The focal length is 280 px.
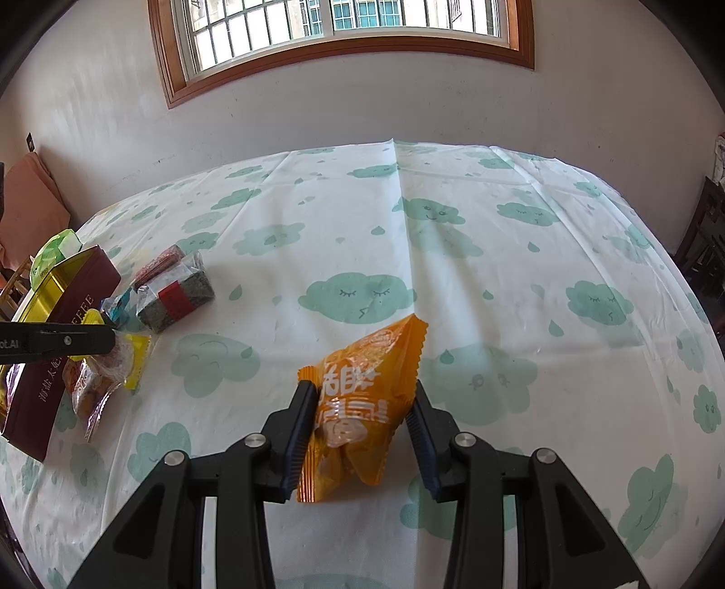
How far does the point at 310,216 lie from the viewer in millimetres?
248

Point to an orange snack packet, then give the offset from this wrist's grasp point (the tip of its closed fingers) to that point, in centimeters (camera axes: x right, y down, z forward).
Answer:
[376, 354], offset (0.6, -2.2, -3.4)

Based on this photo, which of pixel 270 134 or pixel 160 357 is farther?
pixel 270 134

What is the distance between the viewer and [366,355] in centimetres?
9.6

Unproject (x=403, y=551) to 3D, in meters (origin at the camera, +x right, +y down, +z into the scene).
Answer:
(0.019, 0.096, 0.080)

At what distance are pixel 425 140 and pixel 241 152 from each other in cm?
77.1

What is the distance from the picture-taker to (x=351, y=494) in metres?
0.099

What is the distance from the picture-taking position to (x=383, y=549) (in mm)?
82

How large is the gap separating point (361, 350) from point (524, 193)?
11.42 inches

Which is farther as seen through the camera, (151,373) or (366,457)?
(151,373)

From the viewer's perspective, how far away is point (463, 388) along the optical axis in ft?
0.415

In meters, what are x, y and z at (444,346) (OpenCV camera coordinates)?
(0.047, 0.018, 0.144)

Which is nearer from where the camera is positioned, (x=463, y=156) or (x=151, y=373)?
(x=151, y=373)

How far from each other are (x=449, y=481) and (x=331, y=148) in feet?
1.533

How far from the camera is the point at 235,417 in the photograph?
0.419 ft

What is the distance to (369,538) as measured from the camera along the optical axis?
86mm

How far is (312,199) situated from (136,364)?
22.8cm

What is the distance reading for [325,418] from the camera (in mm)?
86
